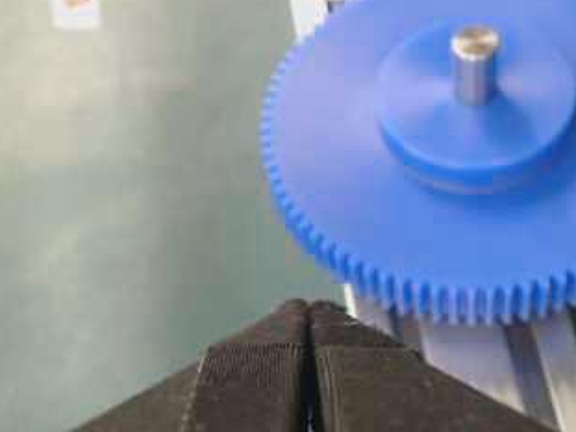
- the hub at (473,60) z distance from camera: 293 millimetres
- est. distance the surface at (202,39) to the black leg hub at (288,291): not found
